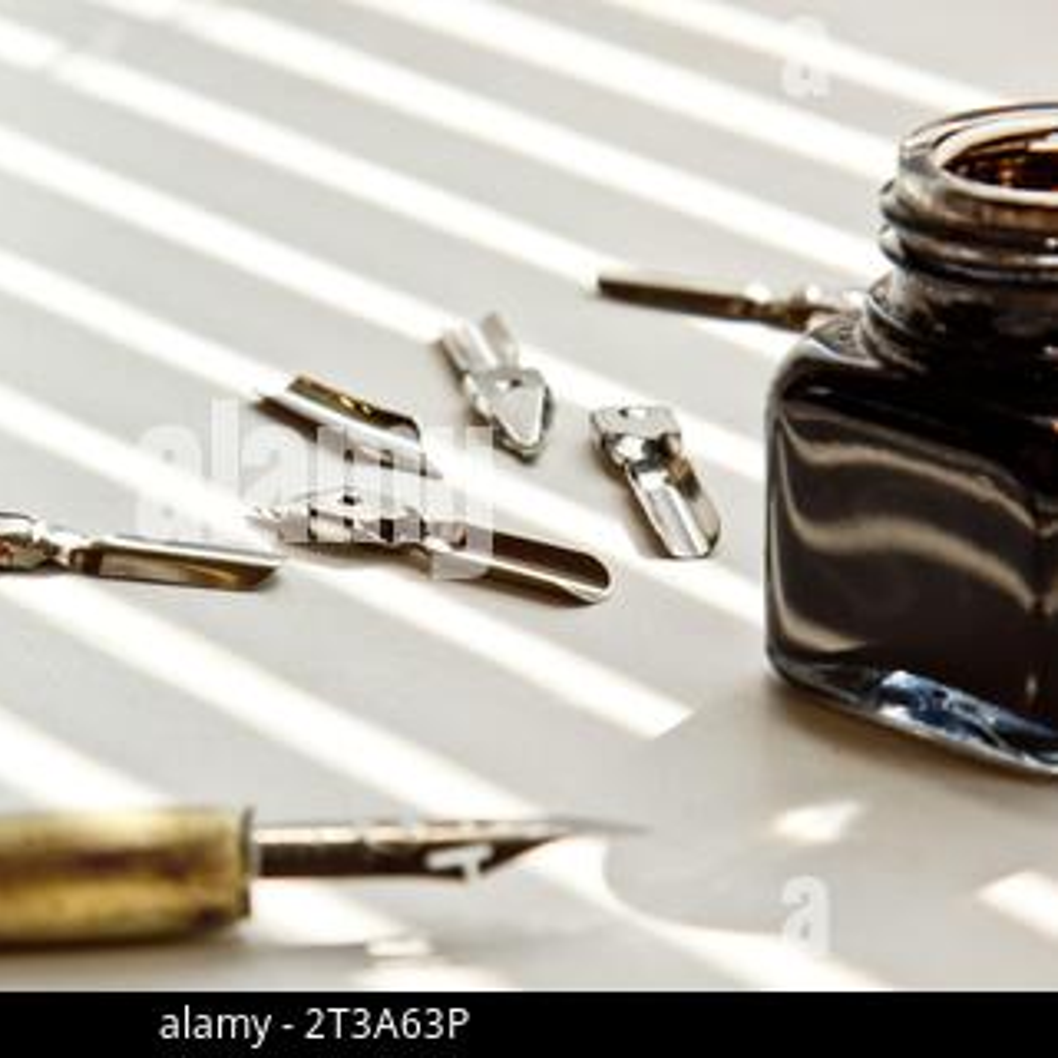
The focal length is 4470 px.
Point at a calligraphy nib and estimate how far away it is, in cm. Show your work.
Position in the image: (411, 848)
Edges: (259, 854), (633, 831)
Span in the image = √((633 - 259)² + (854 - 831)²) = 375 px
Actual span ≈ 2.9 cm
Depth = focal length × actual span / span in the image = 4470 × 2.9 / 375 = 34.6 cm
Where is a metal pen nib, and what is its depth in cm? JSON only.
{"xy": [74, 550], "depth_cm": 40.3}
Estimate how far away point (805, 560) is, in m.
0.370
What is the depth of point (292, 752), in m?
0.374
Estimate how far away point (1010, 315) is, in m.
0.356
